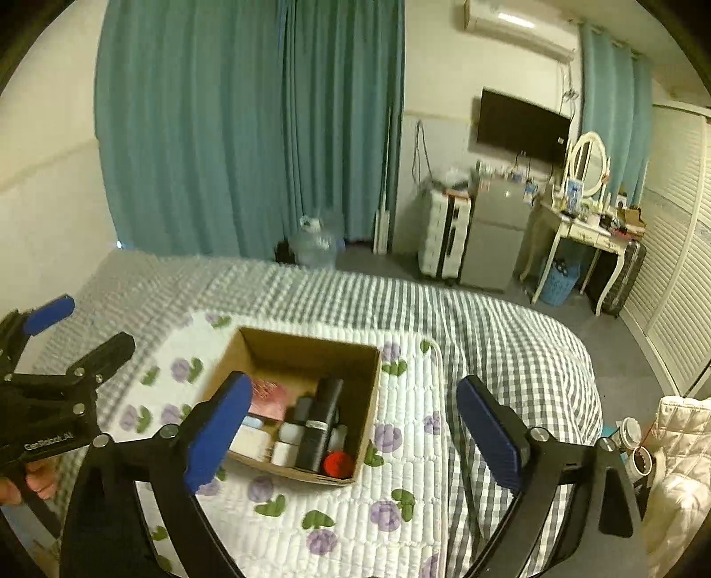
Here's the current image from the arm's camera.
depth from camera for the box located at (271, 343)
No need to be exact.
41 centimeters.
In this image, which is closer: the surface at (149, 134) or the surface at (557, 286)?
The surface at (149, 134).
Identify whichever of the surface at (531, 134) and the surface at (364, 515) lies farther from the camera.
The surface at (531, 134).
How far away from the viewer does the surface at (484, 356) sit? No need to be exact.
44 centimeters.
I need to know if the surface at (338, 190) is closer than 300 centimeters to the camera. Return a boolean.
True
distance camera the surface at (565, 189)
No need to be exact.
145 centimeters.
Length of the straight line joining the box located at (271, 343) and the surface at (338, 190)? No need to be exact.
200 centimeters.
